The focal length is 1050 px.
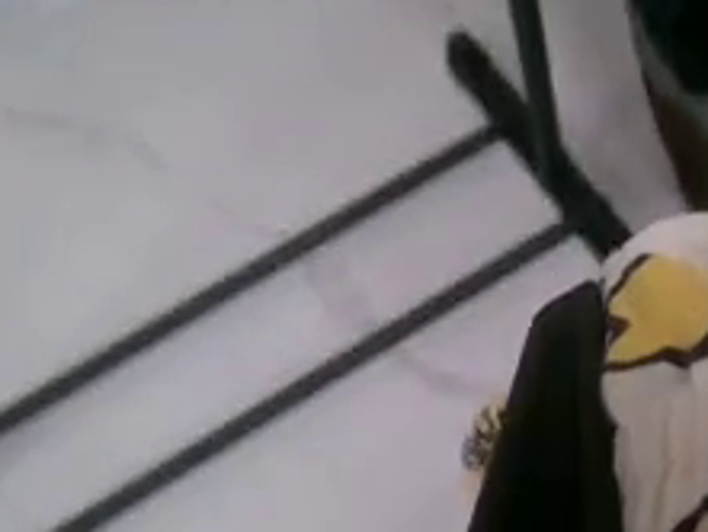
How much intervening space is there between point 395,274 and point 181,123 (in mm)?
329

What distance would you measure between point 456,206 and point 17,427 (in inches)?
18.56

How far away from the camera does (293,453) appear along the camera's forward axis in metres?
0.949

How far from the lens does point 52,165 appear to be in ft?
3.971

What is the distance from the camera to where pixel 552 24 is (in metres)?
1.140

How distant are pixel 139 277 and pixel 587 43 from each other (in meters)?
0.529

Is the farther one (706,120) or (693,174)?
(693,174)

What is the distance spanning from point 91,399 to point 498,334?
39.5 centimetres

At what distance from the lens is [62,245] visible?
1.148 metres

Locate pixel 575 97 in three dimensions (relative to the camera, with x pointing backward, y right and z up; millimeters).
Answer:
(-1077, 234, 175)

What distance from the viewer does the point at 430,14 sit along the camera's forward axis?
3.898 ft

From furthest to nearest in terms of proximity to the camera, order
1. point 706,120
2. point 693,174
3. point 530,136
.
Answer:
point 530,136 > point 693,174 > point 706,120

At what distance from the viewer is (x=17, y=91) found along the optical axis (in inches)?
50.45

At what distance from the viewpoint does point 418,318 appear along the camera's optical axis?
983 mm

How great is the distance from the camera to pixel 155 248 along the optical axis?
1.115 meters

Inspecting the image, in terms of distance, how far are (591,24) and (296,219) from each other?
383 mm

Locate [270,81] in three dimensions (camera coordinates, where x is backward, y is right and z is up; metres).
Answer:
(-1.193, -0.085, 0.201)

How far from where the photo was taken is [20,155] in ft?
4.037

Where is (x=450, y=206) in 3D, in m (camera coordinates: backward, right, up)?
(-1.043, 0.100, 0.058)

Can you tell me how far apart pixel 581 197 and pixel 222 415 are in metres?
0.396

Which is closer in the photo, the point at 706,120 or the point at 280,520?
the point at 706,120

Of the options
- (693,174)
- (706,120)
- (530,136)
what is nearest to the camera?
(706,120)
